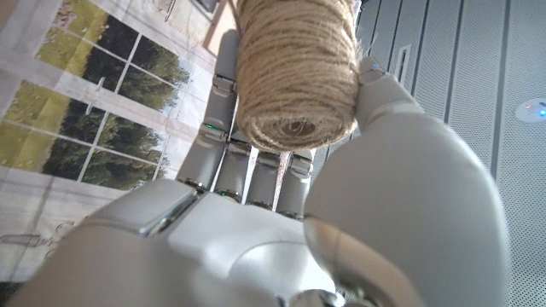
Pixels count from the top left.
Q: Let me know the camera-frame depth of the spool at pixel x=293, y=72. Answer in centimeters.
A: 7.8 cm.
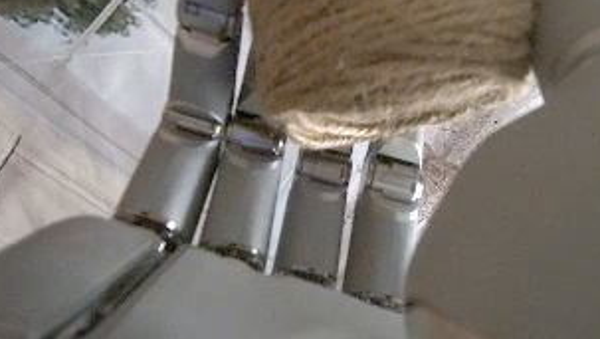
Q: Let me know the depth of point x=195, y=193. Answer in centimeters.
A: 10.5 cm.
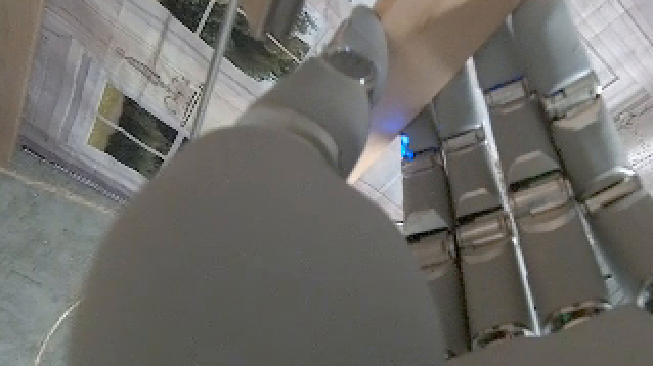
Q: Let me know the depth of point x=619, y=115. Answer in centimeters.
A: 55.3 cm.
